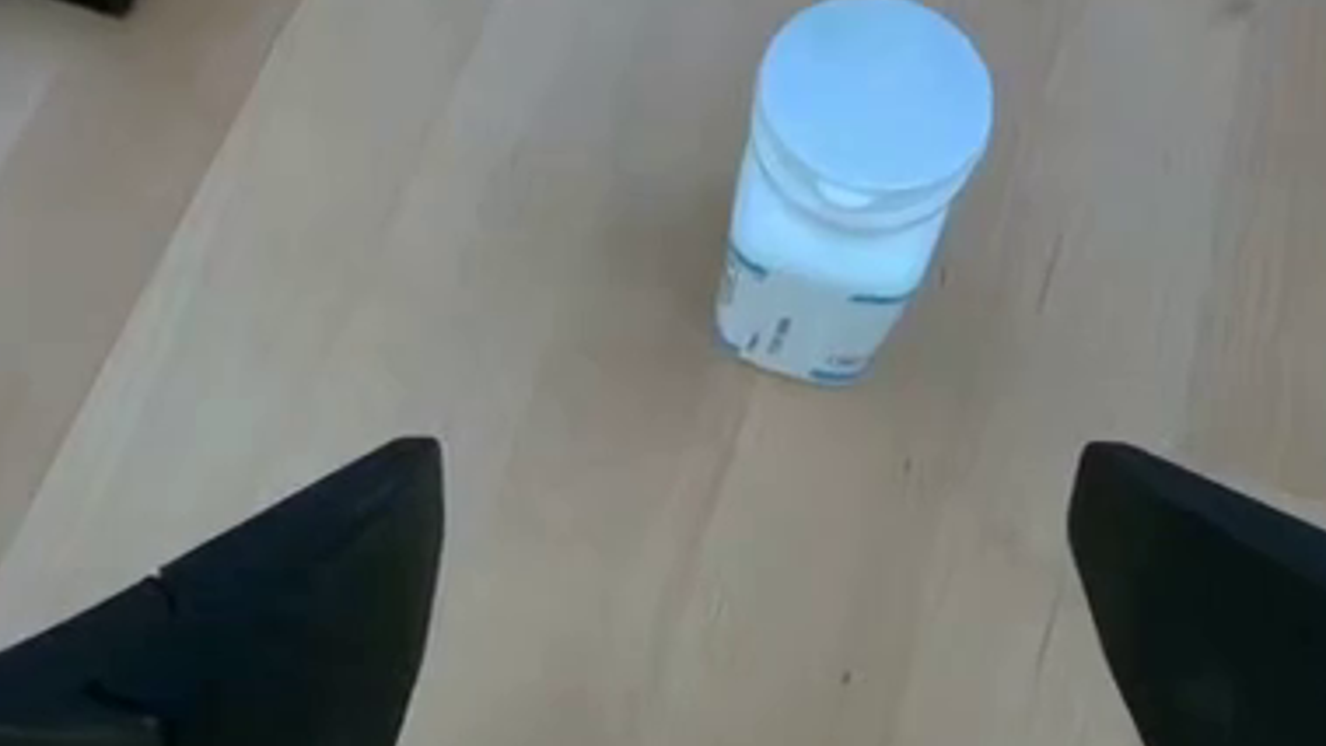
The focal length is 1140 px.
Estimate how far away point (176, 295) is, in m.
0.26
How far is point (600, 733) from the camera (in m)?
0.23
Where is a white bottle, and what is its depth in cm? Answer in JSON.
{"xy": [872, 96], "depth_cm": 18.7}
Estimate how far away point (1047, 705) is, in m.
0.23
